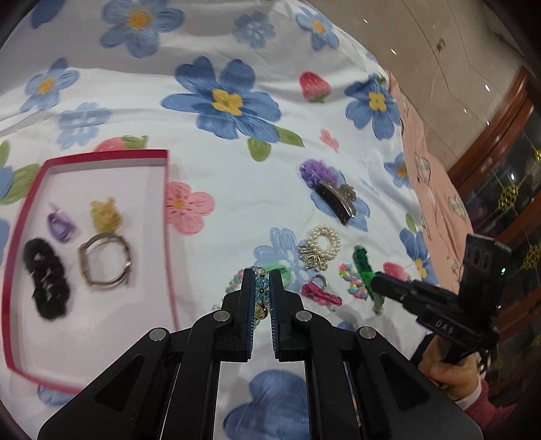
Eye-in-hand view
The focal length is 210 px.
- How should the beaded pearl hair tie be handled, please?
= Please grip it gently and avoid pulling hard on the beads, so that none come loose.
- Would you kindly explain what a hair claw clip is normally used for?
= It is normally used to gather hair and hold it in place.
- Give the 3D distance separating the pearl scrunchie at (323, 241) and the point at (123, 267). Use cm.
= 27.4
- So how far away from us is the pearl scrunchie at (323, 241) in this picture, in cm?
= 31.2
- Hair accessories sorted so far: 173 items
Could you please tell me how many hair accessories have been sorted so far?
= 173 items
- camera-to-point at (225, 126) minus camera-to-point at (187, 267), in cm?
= 15.8
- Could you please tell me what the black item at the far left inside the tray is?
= A black scrunchie
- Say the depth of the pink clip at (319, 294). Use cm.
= 24.6
